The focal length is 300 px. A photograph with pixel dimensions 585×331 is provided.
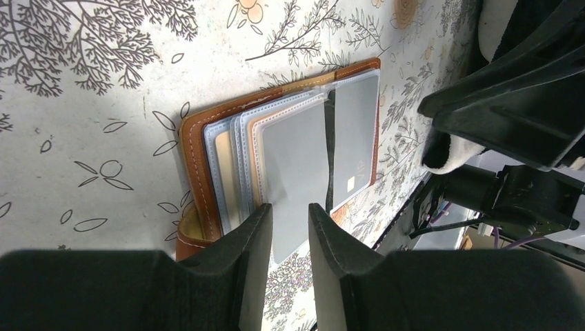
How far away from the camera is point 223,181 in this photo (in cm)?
13.6

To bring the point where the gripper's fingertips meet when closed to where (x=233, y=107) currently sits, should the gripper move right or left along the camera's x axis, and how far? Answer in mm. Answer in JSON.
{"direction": "left", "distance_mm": 24}

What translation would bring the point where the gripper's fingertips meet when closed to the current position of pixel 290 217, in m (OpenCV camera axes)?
(0.000, 0.012, 0.036)

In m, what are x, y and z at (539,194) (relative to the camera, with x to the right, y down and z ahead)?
(0.297, 0.031, 0.355)

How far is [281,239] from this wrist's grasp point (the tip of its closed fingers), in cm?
4.7

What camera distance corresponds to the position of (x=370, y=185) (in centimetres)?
26.0

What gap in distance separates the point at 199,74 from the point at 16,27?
0.173 feet

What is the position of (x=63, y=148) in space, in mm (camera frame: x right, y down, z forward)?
(-71, -6, 90)

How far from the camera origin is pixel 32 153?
0.279 ft

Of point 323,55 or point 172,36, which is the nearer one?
point 172,36

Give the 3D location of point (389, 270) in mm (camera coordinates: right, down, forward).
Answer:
(13, 13, 39)

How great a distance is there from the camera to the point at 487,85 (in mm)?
196

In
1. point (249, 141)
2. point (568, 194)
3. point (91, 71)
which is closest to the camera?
point (91, 71)

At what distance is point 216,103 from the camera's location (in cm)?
12.6

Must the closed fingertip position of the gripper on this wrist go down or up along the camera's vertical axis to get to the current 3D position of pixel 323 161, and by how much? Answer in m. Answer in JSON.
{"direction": "up", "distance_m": 0.024}

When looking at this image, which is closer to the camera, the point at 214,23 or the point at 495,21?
the point at 214,23

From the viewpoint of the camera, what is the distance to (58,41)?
0.269 feet

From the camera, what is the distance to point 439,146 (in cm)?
39.1

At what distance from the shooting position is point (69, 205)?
96mm

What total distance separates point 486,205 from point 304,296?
0.991 ft

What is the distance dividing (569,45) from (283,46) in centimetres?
18.9

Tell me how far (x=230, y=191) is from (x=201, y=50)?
0.06 m

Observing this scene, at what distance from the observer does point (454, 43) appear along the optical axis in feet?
1.07

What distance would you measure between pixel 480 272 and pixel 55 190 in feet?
0.37

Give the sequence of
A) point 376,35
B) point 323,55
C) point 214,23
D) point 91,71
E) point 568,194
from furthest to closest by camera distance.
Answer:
point 568,194 → point 376,35 → point 323,55 → point 214,23 → point 91,71

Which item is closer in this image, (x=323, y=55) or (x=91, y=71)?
(x=91, y=71)
